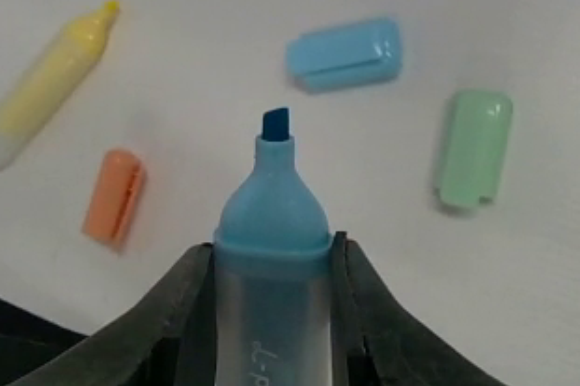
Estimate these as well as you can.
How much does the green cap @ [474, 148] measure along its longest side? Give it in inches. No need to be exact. 2 in
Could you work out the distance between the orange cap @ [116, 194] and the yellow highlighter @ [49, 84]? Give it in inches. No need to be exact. 3 in
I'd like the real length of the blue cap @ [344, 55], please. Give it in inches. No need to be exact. 2 in
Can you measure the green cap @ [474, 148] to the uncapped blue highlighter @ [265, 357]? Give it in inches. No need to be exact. 6 in
